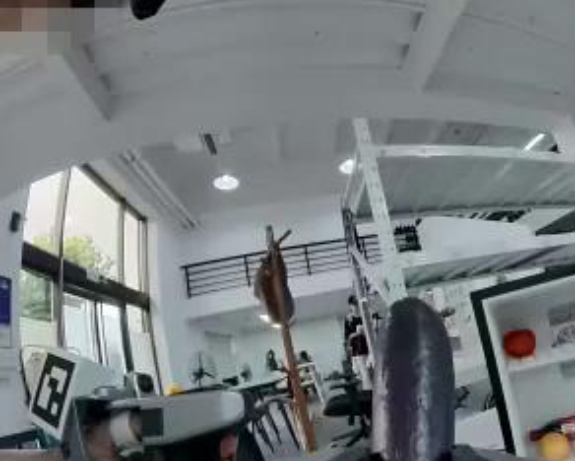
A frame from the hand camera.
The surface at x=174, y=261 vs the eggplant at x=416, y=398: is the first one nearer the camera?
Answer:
no
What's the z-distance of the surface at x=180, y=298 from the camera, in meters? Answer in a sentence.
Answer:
The camera sees the surface at x=180, y=298 at a depth of 6.77 m.
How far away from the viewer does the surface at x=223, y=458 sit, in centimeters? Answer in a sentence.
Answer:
Along the camera's viewing axis, the surface at x=223, y=458 is 20 cm out.
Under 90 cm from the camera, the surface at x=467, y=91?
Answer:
no
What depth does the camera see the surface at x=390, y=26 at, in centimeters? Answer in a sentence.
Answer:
In camera coordinates, the surface at x=390, y=26 has a depth of 161 cm.
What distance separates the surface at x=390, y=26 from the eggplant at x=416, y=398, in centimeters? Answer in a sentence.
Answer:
The distance separating the surface at x=390, y=26 and the eggplant at x=416, y=398 is roughly 205 cm.
